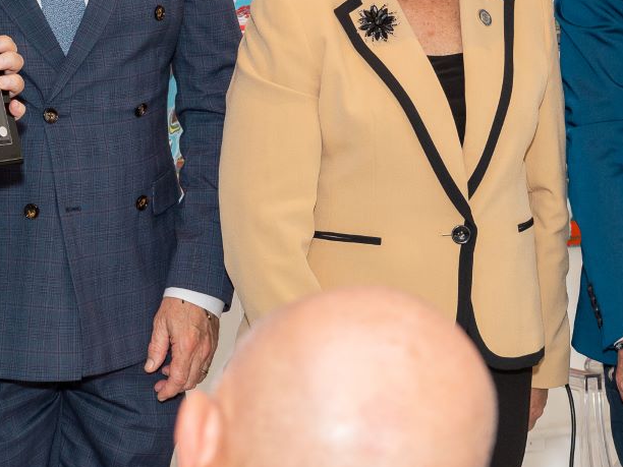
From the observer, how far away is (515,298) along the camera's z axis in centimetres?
269

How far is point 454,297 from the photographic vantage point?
8.67ft

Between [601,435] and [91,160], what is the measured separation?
5.00 feet

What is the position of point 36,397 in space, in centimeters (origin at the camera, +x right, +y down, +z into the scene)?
(-49, 29, 278)

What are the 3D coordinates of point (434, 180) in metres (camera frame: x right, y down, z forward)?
(0.21, -0.09, 2.63)

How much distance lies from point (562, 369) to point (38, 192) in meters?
1.01

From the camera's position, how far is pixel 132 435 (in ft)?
9.24

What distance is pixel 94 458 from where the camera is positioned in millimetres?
2850

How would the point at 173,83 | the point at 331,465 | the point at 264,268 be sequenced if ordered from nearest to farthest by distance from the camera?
the point at 331,465 < the point at 264,268 < the point at 173,83

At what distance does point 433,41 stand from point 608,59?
0.34m

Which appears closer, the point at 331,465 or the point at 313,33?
the point at 331,465

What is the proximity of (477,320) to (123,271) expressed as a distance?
64cm

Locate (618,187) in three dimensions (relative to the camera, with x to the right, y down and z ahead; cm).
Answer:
(55, -8, 279)

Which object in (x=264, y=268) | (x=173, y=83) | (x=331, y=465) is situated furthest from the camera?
(x=173, y=83)

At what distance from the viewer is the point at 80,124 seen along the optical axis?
2.70 m

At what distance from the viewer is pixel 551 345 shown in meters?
2.87

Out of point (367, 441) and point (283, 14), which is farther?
point (283, 14)

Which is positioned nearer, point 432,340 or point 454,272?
point 432,340

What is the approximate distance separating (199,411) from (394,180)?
145cm

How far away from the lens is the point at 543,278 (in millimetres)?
2860

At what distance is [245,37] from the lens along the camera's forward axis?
2.67 m

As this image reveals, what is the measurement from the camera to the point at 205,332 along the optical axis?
9.32 feet

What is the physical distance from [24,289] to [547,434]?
1616 millimetres
